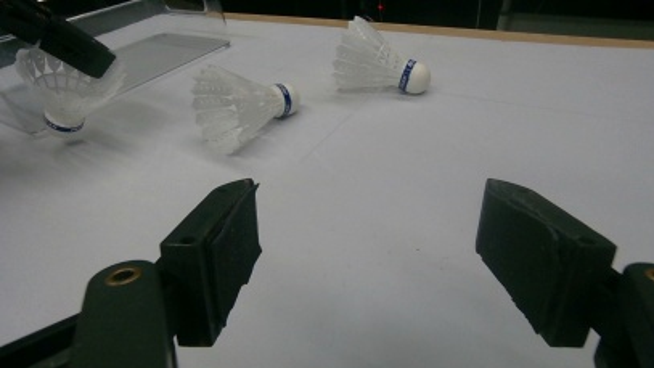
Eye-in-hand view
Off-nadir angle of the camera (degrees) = 51
